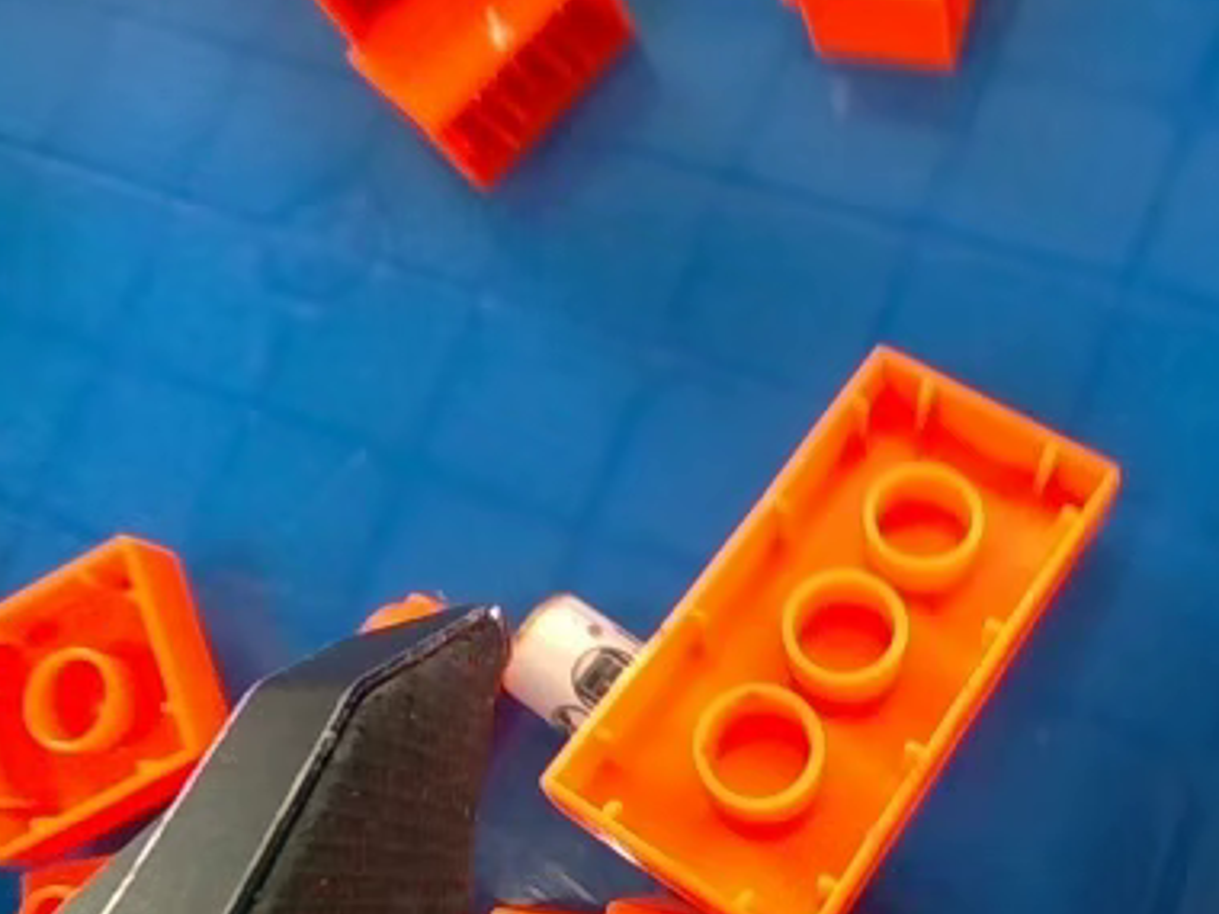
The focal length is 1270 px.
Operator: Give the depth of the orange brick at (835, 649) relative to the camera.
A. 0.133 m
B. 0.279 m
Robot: A
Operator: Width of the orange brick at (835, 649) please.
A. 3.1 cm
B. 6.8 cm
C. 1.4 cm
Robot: A
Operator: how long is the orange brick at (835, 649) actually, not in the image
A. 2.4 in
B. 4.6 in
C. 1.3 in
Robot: A
